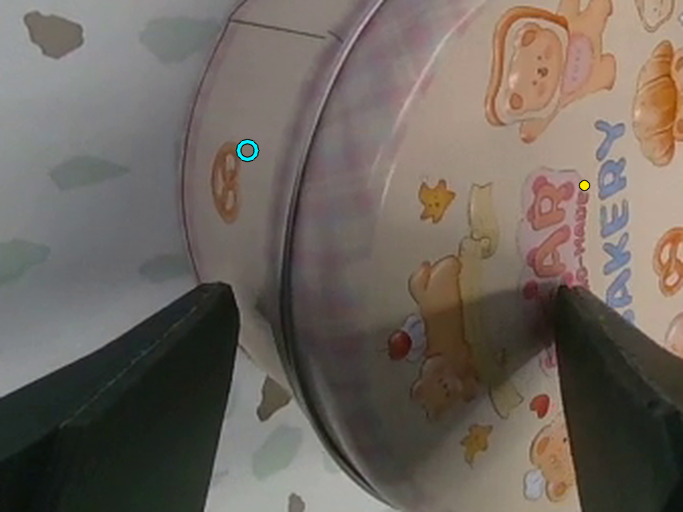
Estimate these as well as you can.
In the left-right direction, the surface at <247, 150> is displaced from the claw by one inch left.
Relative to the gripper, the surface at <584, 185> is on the right.
